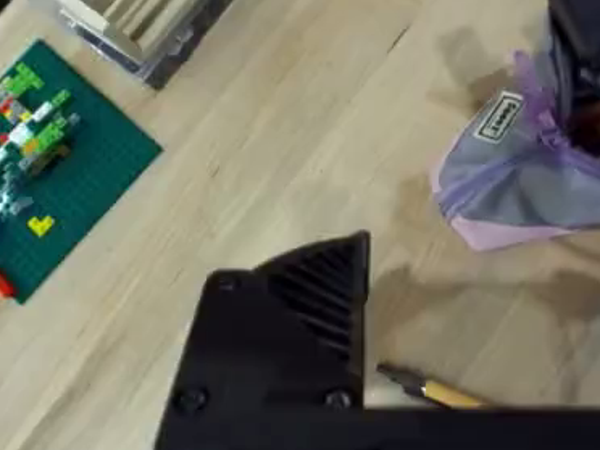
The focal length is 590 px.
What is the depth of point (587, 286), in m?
0.400
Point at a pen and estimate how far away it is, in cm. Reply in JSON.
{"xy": [418, 384], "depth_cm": 39.6}
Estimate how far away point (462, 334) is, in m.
0.404
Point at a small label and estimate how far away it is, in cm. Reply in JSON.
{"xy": [497, 123], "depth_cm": 36.8}
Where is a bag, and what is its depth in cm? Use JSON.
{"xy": [523, 189], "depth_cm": 35.8}
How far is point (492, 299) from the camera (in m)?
0.407
